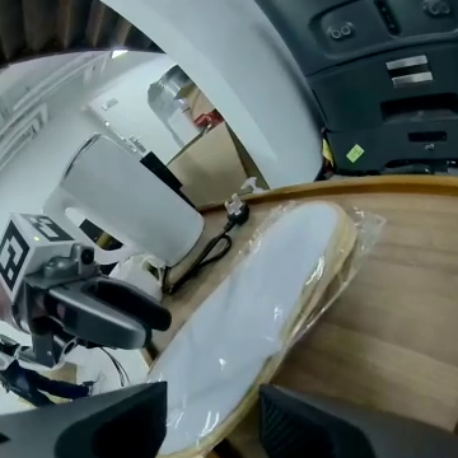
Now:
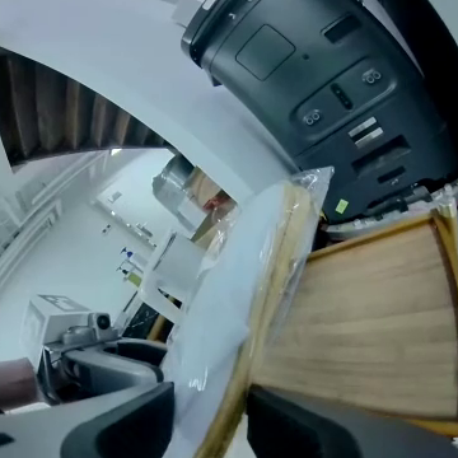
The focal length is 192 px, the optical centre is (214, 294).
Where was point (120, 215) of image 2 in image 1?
[114, 126]
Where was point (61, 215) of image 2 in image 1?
[46, 122]
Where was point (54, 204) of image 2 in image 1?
[38, 109]
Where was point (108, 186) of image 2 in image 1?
[104, 91]
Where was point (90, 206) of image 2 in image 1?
[80, 113]
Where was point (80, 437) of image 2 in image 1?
on the gripper
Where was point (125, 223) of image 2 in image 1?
[119, 136]
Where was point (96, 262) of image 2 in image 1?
hidden
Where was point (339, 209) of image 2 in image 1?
[350, 156]
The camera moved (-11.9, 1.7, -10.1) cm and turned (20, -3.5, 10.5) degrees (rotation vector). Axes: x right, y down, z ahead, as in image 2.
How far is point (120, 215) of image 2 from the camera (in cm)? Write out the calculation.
In image 1: (114, 126)
Lens distortion: too large to triangulate
Depth ≈ 312.5 cm
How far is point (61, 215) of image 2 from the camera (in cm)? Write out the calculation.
In image 1: (46, 122)
Lens distortion: too large to triangulate
Depth ≈ 263.6 cm
